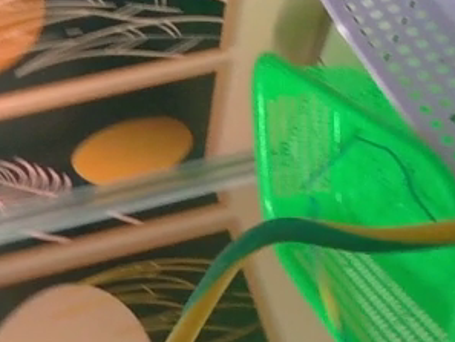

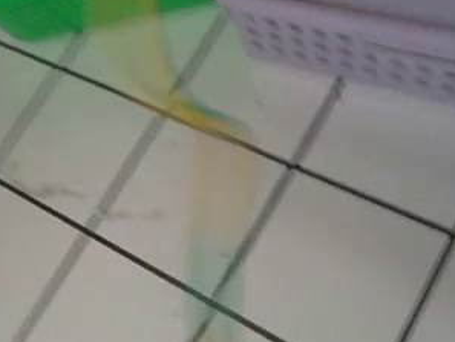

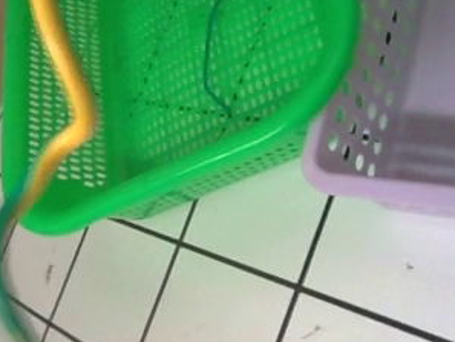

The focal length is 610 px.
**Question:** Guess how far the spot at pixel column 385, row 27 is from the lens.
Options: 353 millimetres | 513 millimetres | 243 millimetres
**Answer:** 353 millimetres

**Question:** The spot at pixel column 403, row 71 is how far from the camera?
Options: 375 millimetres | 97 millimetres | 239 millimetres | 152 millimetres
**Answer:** 375 millimetres

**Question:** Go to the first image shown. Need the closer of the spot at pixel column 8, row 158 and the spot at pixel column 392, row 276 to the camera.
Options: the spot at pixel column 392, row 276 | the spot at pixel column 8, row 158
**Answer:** the spot at pixel column 392, row 276

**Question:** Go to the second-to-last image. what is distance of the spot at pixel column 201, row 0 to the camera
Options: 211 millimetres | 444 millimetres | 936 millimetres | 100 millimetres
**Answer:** 444 millimetres

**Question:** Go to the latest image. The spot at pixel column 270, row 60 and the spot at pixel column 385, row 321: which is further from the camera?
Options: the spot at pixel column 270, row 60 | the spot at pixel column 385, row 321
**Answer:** the spot at pixel column 270, row 60

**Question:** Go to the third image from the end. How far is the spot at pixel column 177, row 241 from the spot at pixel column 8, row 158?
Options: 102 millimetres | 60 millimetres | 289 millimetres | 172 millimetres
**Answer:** 289 millimetres

